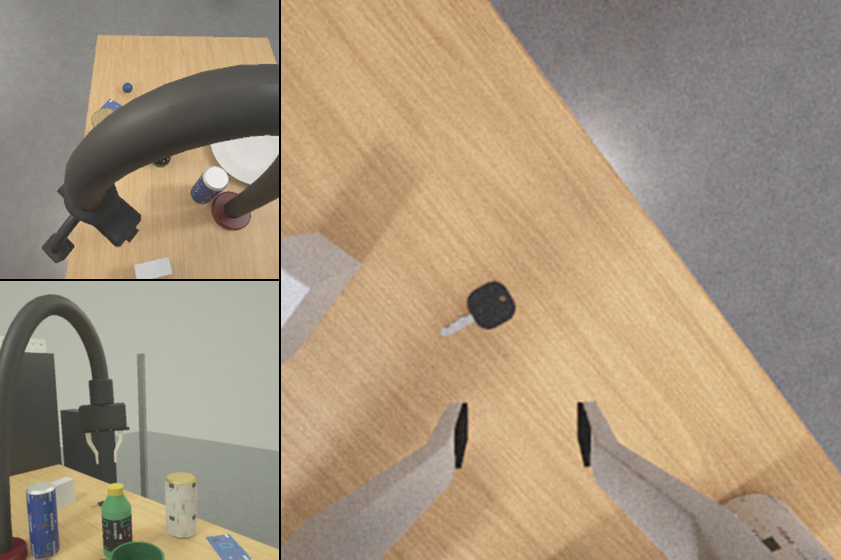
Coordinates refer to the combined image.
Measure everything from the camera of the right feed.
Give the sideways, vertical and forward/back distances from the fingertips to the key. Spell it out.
Left by two centimetres, then up by one centimetre, then forward by eleven centimetres
